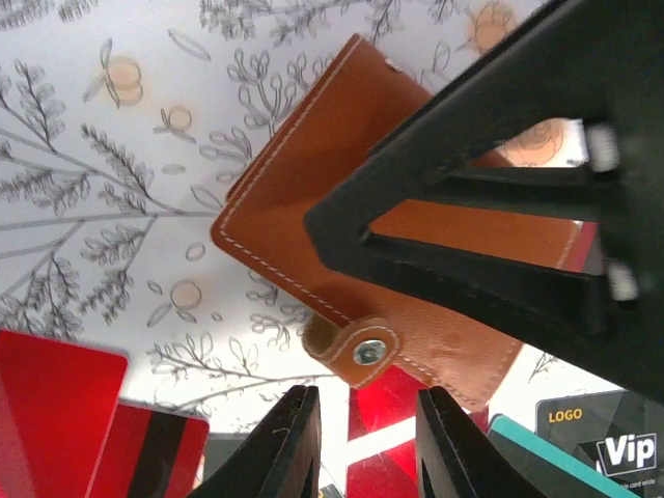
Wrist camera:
When listing objects in order starting from the image's left edge, does the red card at x=157, y=440 come before or after the gripper?
Before.

Camera's view: is leftward or rightward the way to push the red card at x=157, y=440 so it ends up touching the snap button at x=370, y=350?
Rightward.

Looking from the bottom of the picture upward, is the red card at x=157, y=440 seen earlier than the snap button at x=370, y=350?
Yes.

